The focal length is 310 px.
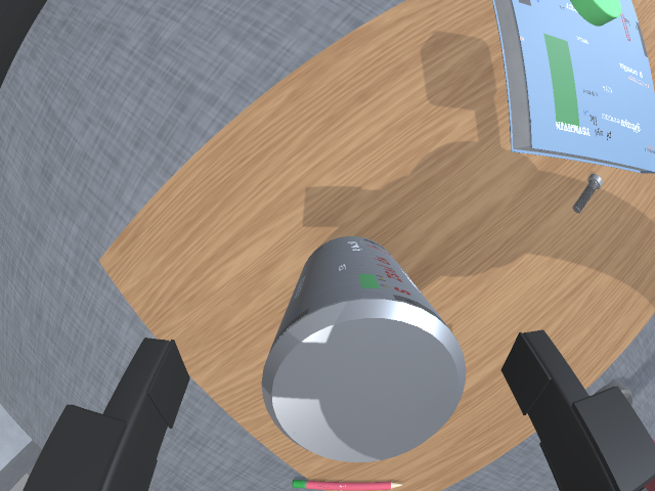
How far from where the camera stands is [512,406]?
0.224 meters

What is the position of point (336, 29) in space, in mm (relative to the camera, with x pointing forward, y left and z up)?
(177, -6, 146)

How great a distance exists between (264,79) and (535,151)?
19.6cm

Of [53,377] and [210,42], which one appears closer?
[210,42]

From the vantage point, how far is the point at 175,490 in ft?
0.860

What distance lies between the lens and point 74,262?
0.213 m

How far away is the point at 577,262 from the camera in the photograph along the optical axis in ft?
0.653

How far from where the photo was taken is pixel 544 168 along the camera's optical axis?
7.38 inches

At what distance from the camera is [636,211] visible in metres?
0.189

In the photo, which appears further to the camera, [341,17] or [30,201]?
[30,201]

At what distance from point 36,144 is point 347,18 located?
0.295 meters

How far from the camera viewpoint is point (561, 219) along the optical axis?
19.4cm

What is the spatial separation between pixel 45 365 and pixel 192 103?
0.334 meters

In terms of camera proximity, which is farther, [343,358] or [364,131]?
[364,131]

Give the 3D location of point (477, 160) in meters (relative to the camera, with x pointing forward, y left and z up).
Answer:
(0.189, -0.101, 0.057)

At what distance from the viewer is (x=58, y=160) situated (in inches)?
7.74

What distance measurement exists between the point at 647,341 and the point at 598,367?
9.5 centimetres
